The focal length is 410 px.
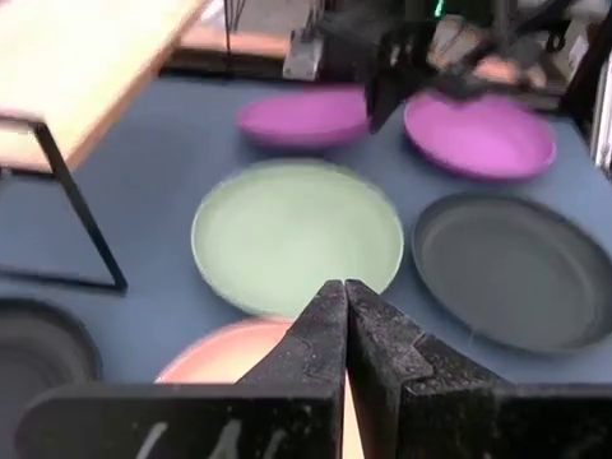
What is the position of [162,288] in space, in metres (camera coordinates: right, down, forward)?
(-0.129, 0.053, 0.370)

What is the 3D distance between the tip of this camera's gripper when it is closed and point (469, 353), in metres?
0.274

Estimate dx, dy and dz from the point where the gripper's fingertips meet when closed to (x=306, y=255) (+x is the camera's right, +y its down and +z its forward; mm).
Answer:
(-10, 5, 287)

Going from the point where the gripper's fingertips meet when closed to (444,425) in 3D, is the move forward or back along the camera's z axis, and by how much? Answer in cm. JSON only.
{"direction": "back", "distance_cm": 6.4}

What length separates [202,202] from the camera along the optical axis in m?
0.449

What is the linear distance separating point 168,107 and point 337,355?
57.5 cm

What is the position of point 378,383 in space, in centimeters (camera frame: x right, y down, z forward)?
(1.2, 2.7, 7.1)

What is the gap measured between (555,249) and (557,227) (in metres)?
0.024

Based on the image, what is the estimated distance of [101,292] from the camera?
36.4 centimetres

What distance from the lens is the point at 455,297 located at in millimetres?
369

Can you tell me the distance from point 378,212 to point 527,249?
0.155m

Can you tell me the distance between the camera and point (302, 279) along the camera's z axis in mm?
376

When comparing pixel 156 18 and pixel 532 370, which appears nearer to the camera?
pixel 532 370

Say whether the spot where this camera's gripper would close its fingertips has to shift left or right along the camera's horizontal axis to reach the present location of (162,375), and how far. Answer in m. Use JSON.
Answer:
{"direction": "left", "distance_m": 0.121}

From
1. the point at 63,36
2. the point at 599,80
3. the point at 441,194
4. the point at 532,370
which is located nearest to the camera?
the point at 532,370

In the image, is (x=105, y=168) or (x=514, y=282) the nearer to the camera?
(x=514, y=282)

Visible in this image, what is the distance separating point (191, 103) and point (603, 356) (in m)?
0.554

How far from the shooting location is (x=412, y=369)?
2.42 inches

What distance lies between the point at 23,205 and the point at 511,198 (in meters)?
0.520

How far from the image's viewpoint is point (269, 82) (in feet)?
2.074

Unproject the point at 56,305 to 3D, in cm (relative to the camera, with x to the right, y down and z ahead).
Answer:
(-21.5, 6.6, 35.3)

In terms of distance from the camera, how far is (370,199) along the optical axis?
0.431m

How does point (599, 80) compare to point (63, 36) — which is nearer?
point (63, 36)

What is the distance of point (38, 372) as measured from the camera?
0.307 meters

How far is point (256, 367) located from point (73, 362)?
305 millimetres

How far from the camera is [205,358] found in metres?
0.308

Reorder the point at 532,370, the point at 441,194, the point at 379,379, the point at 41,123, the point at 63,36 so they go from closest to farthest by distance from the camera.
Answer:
the point at 379,379 < the point at 41,123 < the point at 532,370 < the point at 63,36 < the point at 441,194
